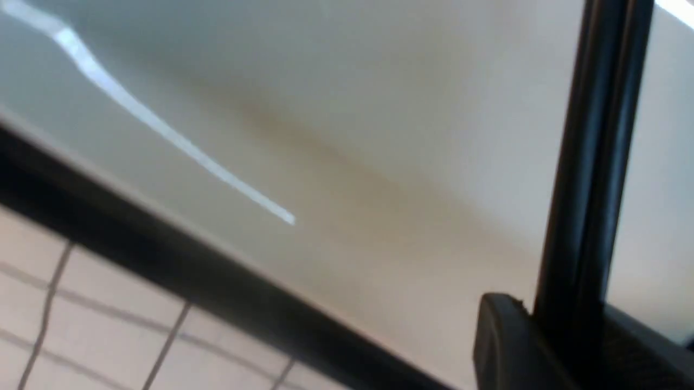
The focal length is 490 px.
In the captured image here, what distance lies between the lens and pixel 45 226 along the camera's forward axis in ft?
0.546

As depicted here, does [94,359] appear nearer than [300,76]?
No

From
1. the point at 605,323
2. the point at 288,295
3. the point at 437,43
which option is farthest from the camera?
the point at 288,295

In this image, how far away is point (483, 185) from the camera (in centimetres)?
15.1

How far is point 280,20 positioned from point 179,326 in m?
0.126

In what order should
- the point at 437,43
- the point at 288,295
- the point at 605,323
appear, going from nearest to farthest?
the point at 605,323 → the point at 437,43 → the point at 288,295

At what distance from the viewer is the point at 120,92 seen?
0.461 feet

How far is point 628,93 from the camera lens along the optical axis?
0.092 m

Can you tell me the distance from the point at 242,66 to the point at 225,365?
0.124 meters

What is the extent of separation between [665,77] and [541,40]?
0.118ft

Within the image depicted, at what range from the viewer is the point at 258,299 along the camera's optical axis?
18.0 centimetres

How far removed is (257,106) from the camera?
14.3 cm

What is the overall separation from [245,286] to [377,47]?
97 millimetres

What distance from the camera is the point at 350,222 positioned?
15.8 cm

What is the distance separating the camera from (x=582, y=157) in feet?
0.306

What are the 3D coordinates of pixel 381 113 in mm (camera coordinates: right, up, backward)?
(7, 26, -143)

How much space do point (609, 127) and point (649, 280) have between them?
0.093m

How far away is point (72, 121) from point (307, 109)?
0.066 m

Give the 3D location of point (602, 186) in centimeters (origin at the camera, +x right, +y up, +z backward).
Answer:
(4.6, 0.3, -9.3)

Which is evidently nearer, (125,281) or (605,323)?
(605,323)

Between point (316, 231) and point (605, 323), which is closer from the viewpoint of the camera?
point (605, 323)

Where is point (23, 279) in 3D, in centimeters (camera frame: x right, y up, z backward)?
(-12.6, -2.9, -18.6)

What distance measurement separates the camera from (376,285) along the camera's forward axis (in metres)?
0.165
